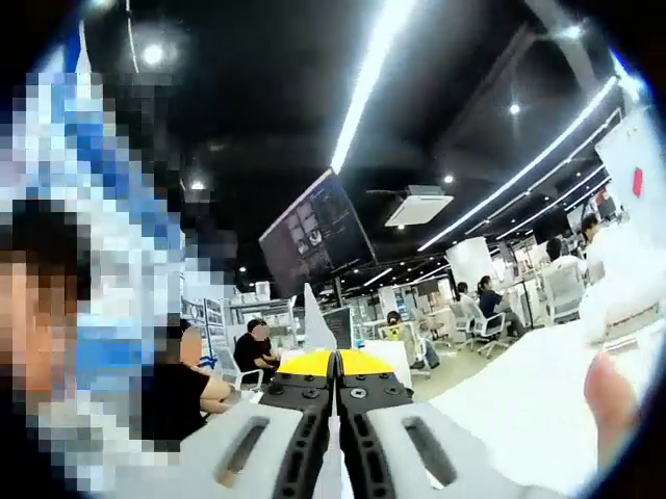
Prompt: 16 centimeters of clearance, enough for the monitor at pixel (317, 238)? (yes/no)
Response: no

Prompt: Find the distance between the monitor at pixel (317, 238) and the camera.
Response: 82.4 centimeters

